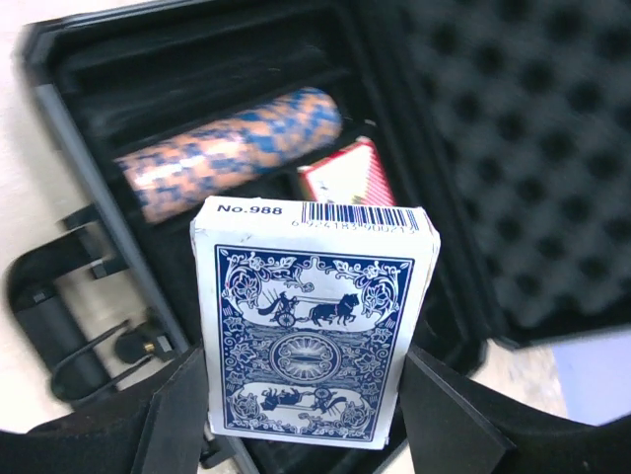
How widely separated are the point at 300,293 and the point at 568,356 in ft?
1.608

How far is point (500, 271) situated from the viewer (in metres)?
0.350

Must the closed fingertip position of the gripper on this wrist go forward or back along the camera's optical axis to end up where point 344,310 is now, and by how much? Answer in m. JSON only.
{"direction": "back", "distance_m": 0.023}

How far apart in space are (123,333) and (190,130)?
0.390 feet

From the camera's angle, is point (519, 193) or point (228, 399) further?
point (519, 193)

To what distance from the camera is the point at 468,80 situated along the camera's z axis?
309mm

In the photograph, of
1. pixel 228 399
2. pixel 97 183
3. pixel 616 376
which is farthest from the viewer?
pixel 616 376

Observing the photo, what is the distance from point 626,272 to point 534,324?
0.254 ft

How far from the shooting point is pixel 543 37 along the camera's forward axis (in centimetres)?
28.7

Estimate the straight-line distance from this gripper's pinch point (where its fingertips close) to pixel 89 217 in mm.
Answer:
131

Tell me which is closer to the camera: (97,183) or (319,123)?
(97,183)

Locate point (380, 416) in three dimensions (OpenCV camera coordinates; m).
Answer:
(0.022, 0.061, 0.144)

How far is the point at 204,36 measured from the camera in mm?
249

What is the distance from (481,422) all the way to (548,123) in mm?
290

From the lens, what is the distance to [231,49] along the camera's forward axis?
27.7cm

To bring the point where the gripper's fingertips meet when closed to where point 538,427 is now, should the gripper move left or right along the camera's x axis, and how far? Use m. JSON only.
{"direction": "right", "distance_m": 0.037}

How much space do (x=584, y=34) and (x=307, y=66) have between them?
185 millimetres

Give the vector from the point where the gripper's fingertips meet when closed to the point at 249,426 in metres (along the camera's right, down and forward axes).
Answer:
(-0.020, 0.028, 0.003)

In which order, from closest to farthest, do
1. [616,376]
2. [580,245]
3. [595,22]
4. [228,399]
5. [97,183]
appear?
[228,399] < [97,183] < [595,22] < [580,245] < [616,376]

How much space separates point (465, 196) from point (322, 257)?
25.5cm

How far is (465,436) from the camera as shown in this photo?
0.266 ft

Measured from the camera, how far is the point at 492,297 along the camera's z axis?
0.346 metres

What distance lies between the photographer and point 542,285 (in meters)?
0.344

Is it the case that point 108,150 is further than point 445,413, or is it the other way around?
point 108,150

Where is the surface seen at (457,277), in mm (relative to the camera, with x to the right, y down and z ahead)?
(113, 33, 341)

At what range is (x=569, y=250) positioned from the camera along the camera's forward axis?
329 millimetres

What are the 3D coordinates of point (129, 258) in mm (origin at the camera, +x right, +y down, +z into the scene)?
(-92, 10, 209)
